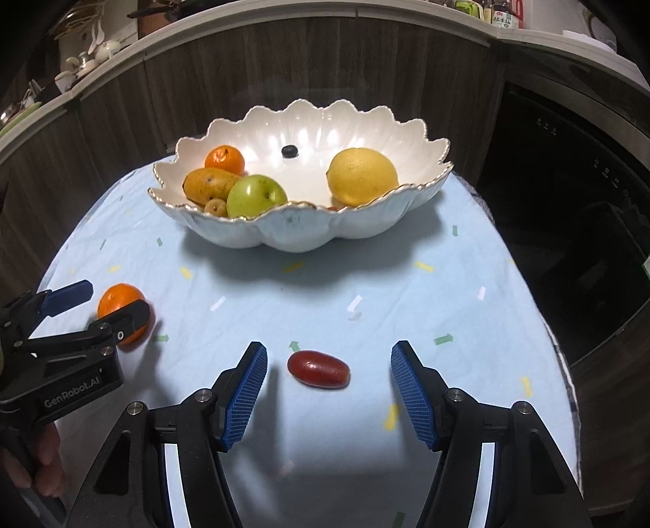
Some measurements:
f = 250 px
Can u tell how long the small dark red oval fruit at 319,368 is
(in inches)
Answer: 1.4 inches
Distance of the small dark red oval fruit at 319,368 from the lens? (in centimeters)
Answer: 12.4 centimeters
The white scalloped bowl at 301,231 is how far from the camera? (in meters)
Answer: 0.137 meters
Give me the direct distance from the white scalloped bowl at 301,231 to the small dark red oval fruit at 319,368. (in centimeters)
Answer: 7.4 centimeters
